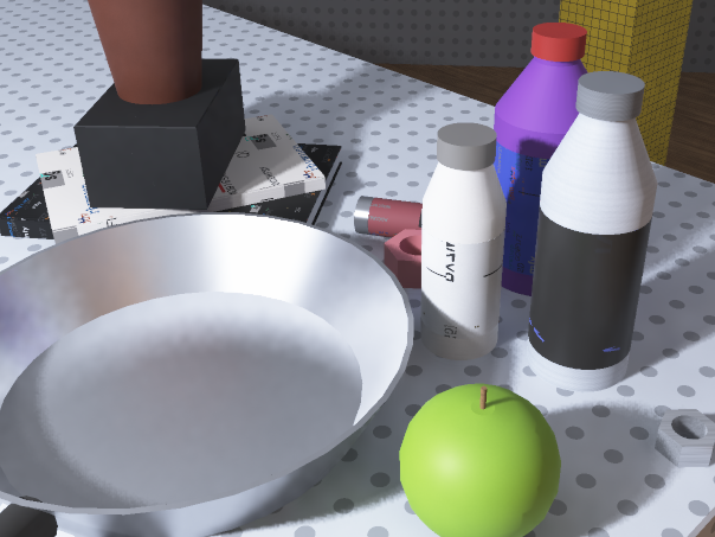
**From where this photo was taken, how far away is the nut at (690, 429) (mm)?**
423 millimetres

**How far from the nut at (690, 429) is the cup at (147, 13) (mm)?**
400 millimetres

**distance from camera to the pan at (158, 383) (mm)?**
470 millimetres

